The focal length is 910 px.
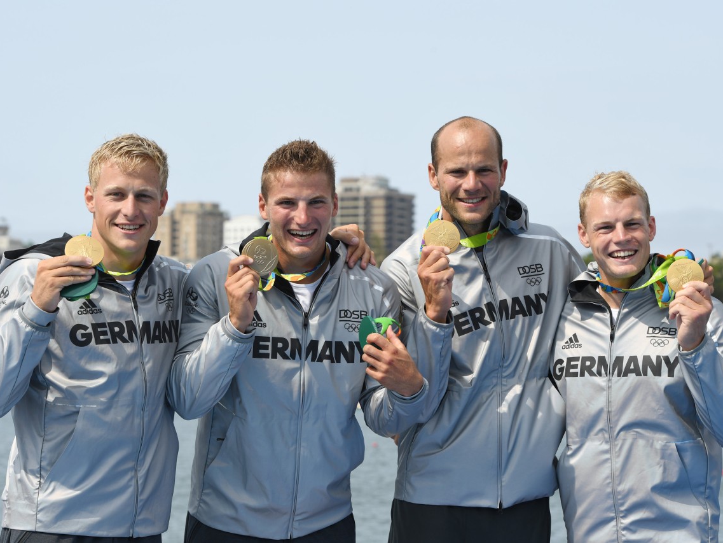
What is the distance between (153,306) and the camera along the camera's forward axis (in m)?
4.87

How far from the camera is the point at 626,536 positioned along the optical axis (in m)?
4.92

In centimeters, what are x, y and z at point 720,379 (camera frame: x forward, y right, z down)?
(468, 186, 56)

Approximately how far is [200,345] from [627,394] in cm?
234

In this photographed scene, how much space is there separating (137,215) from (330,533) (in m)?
2.01

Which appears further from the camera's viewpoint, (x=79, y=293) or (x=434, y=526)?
(x=434, y=526)

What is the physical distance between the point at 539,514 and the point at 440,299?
4.72ft

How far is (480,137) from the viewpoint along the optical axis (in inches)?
208

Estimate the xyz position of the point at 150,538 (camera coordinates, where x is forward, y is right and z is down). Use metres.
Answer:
(4.79, -1.11, 1.41)

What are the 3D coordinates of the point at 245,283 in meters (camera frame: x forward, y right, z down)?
(4.54, -0.58, 0.06)

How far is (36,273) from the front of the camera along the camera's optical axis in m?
4.44

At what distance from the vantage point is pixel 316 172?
4.96 meters

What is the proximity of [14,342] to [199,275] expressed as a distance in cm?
109

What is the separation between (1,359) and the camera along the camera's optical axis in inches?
172

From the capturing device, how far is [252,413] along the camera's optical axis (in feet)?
16.1

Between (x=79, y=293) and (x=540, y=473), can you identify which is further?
(x=540, y=473)

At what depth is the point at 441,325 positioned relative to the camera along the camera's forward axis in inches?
194

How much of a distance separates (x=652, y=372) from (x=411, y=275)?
1471mm

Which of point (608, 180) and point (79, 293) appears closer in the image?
point (79, 293)

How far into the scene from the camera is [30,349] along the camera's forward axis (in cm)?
438

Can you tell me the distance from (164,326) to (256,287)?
0.67 metres
